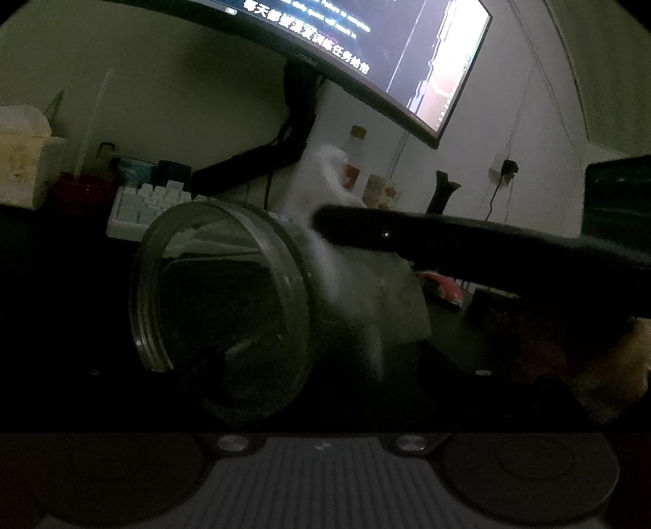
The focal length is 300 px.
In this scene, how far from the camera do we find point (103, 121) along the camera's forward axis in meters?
0.385

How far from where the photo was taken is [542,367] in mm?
123

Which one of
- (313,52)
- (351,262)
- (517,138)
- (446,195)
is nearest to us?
(351,262)

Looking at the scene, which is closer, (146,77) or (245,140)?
(146,77)

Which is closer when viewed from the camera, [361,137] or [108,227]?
[108,227]

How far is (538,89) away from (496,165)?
57.1cm

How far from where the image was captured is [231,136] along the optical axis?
531 mm

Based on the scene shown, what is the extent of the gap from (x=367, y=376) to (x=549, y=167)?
5.781ft

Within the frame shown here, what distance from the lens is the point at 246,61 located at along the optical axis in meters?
0.466

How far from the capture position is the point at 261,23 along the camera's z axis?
0.247 meters

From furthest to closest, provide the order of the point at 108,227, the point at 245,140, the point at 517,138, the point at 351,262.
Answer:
the point at 517,138
the point at 245,140
the point at 108,227
the point at 351,262

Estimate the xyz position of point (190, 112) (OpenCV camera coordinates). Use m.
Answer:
(-0.243, -0.311, 0.467)

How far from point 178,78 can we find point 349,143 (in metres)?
0.353

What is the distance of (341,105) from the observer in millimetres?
611

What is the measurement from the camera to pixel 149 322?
13.4 centimetres

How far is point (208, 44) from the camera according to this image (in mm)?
411

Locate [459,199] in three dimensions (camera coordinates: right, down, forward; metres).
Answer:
(0.492, -0.284, 0.968)

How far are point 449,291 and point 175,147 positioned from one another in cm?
57.6

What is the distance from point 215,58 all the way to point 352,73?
295mm

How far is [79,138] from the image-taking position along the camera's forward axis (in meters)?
0.371

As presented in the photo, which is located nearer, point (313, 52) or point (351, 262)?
point (351, 262)

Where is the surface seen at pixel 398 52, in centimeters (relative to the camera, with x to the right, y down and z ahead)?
(11.7, -33.8, 34.7)

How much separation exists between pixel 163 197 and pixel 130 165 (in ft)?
0.351
